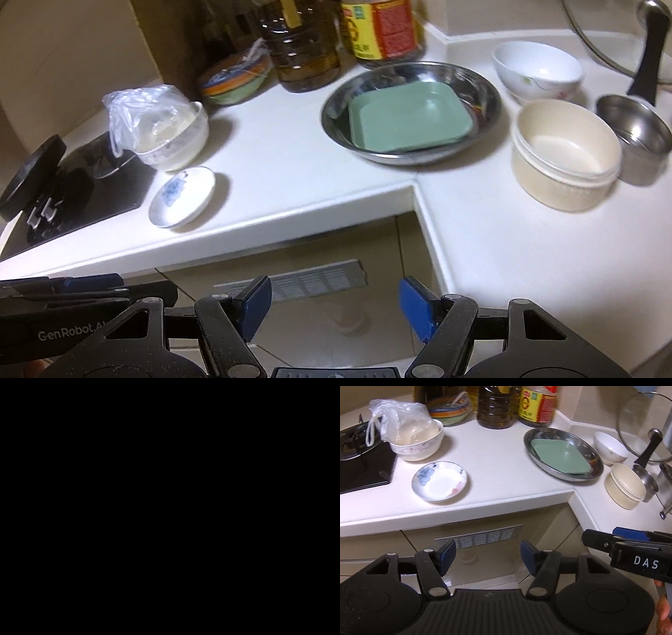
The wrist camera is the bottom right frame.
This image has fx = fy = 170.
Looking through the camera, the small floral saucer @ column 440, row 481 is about 32.2 centimetres away.
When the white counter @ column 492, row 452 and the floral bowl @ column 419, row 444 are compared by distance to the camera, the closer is the floral bowl.
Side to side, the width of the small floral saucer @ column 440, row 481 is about 10.5 centimetres.
